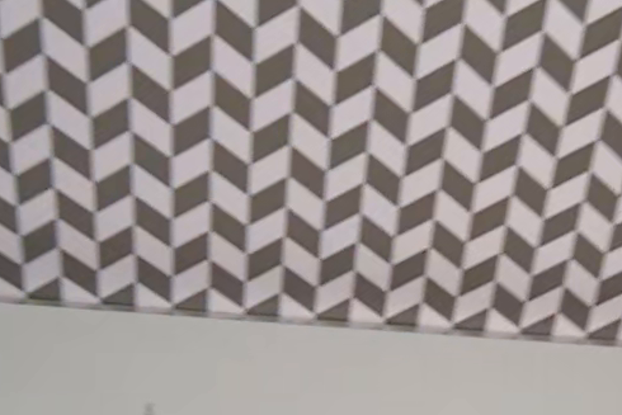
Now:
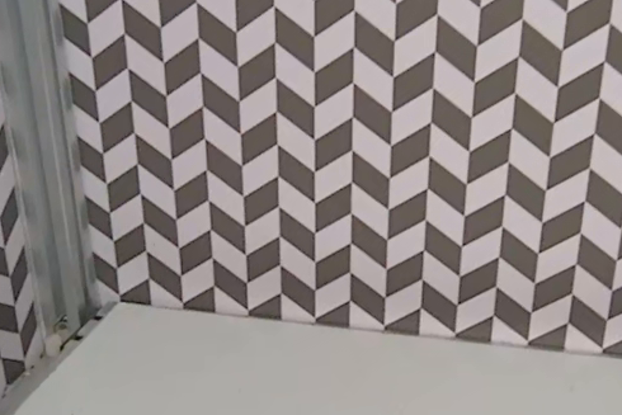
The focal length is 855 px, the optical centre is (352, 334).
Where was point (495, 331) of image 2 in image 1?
[211, 300]
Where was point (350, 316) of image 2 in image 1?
[63, 291]
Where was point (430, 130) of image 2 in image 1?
[129, 104]
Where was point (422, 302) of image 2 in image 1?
[136, 275]
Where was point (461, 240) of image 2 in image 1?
[171, 220]
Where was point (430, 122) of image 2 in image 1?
[128, 97]
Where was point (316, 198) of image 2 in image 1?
[15, 172]
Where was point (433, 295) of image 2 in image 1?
[147, 268]
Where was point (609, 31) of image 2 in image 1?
[296, 14]
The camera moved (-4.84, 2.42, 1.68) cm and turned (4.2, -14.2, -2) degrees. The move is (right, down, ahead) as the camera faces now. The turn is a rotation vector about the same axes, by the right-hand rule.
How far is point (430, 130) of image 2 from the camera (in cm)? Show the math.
In image 1: (129, 104)
Lens distortion: small, but non-square pixels can throw off triangulation
Depth ~ 52.9 cm
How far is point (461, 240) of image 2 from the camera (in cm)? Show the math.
In image 1: (171, 220)
Lens distortion: small, but non-square pixels can throw off triangulation
Depth ~ 55.6 cm
